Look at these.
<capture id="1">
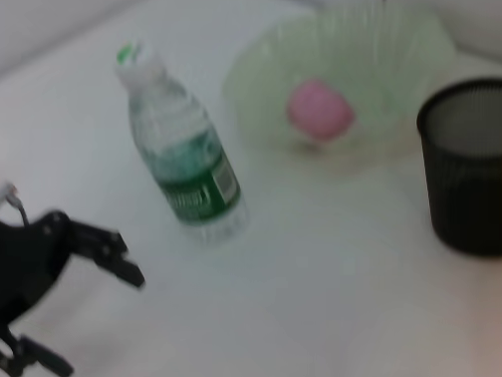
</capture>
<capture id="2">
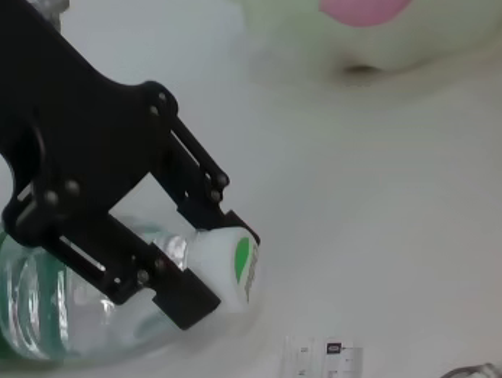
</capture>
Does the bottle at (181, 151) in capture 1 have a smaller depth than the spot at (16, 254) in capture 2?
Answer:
No.
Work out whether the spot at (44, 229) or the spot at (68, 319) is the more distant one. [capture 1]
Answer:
The spot at (68, 319).
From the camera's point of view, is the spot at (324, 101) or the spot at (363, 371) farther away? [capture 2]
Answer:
The spot at (324, 101).
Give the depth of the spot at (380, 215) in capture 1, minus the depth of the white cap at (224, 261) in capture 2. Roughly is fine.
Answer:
149mm.
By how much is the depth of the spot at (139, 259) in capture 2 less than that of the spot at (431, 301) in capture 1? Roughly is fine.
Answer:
103mm.
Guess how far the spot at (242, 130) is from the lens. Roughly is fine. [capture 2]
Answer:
511mm.
